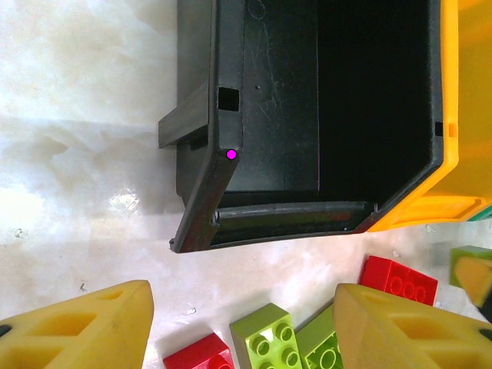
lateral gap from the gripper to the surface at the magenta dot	0.4 cm to the left.
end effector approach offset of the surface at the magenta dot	1.9 cm.
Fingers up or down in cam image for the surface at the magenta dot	Up.
